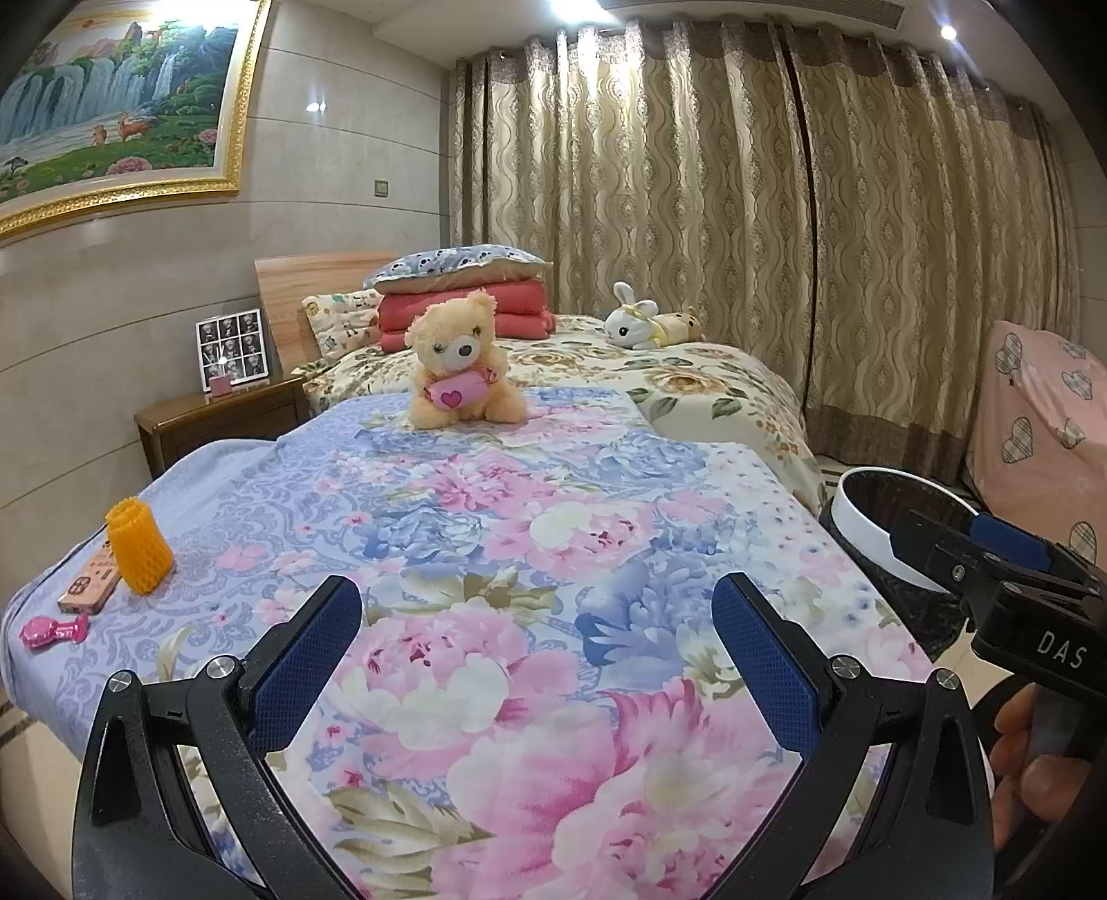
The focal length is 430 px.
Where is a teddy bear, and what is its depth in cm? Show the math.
Position in the image: (459, 382)
Edge pixels: (460, 297), (468, 420)
Apparent size = √((468 − 460)² + (420 − 297)²) = 123 px
Actual size ≈ 18.8 cm
Distance from the camera = focal length × actual size ÷ apparent size = 430 × 18.8 ÷ 123 = 65.7 cm
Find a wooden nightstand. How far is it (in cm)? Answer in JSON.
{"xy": [178, 426], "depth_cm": 84.3}
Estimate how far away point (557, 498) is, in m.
0.430
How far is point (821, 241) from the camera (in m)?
1.322
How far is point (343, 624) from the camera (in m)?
0.095
